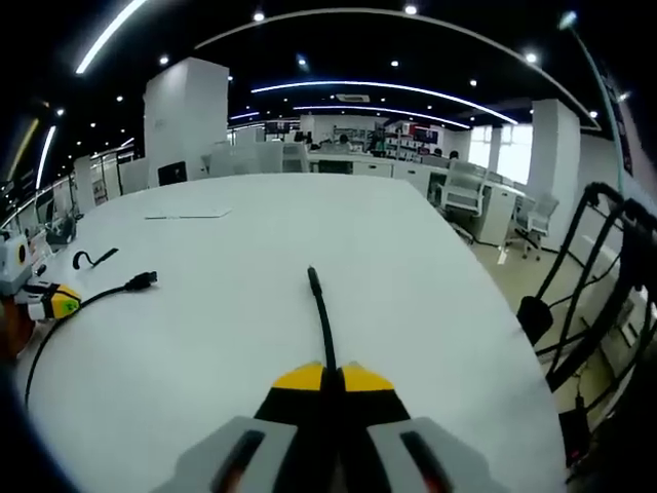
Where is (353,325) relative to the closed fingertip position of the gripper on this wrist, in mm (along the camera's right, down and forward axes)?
(6, -4, 35)

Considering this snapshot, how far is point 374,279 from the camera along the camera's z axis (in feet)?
0.71

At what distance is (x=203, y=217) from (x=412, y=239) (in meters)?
0.40

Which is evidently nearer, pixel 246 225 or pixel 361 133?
pixel 246 225

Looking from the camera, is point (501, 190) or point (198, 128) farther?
point (198, 128)

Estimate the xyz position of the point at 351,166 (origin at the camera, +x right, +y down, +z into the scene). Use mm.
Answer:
(219, -1005, 2155)

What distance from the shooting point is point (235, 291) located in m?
0.19

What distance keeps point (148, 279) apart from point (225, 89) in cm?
381.7

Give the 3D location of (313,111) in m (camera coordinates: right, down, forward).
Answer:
(-0.520, -4.399, 5.239)

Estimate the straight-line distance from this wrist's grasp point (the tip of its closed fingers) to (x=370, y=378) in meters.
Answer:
0.04

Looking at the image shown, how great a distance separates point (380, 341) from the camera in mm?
148

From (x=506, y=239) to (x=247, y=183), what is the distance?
3266 millimetres

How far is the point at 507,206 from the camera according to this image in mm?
1907

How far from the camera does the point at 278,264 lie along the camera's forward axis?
0.780ft

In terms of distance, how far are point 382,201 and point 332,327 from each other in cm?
39.4

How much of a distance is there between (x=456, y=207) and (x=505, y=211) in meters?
0.78

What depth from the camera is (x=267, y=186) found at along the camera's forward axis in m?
0.63

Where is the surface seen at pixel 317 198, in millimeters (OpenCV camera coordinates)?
(-32, -145, 492)

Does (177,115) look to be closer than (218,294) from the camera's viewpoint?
No

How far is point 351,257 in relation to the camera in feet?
0.84

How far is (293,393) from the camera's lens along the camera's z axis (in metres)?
0.08

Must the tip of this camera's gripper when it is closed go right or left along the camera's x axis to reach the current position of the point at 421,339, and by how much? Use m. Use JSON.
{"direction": "right", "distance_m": 0.058}

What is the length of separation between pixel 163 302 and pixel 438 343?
10.09 inches

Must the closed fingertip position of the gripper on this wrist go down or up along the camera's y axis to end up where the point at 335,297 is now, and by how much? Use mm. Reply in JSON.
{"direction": "up", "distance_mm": 22}

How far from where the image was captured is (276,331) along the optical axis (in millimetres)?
155

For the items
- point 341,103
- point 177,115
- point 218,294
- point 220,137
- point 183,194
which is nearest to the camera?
point 218,294

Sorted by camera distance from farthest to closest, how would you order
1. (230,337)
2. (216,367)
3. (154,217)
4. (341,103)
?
(341,103)
(154,217)
(230,337)
(216,367)
